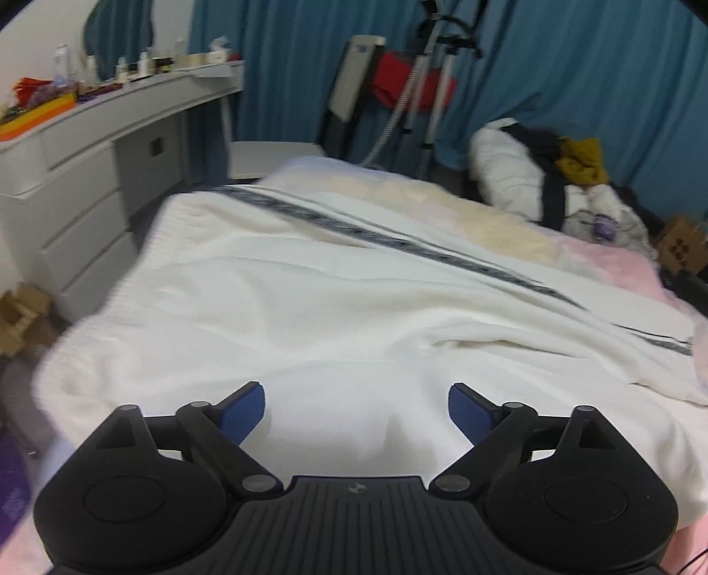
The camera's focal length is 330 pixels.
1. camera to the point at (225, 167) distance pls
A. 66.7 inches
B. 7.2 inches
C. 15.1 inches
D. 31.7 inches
A
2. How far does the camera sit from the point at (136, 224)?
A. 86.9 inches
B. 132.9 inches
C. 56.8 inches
C
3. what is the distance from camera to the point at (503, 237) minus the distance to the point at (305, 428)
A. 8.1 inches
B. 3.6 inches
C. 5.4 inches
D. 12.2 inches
D
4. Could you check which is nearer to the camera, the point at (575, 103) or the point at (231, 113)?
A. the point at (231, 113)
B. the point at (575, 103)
B
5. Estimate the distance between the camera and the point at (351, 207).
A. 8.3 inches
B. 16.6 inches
B
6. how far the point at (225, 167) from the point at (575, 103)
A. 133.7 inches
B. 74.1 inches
B
